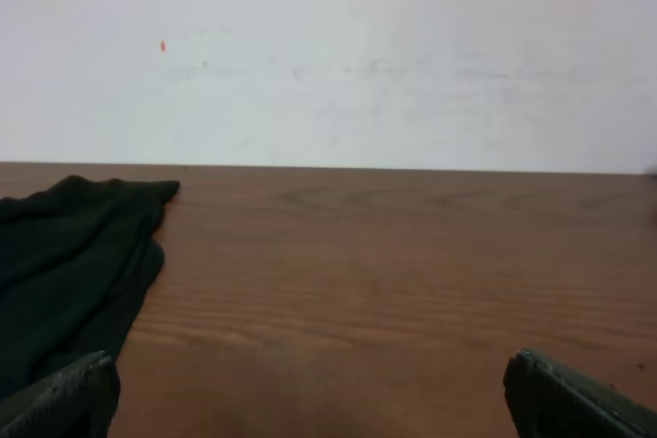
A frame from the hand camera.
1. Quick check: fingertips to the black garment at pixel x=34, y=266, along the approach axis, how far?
Roughly 23.0 centimetres ahead of the tips.
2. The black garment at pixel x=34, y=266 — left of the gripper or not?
yes
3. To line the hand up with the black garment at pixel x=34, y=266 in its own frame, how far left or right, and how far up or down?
The gripper should go 24.2 centimetres to the left and 11.3 centimetres down.
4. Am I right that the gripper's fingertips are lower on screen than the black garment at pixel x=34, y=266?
Yes.
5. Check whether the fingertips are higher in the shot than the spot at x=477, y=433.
Yes.
